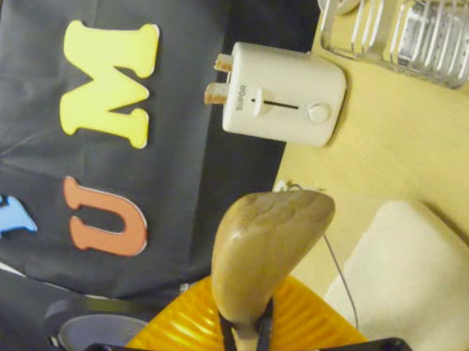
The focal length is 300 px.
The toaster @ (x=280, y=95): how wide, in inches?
6.4 inches or so.
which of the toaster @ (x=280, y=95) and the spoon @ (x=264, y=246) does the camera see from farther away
The toaster is the more distant one.
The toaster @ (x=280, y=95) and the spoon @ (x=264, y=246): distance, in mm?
Just about 319 millimetres.
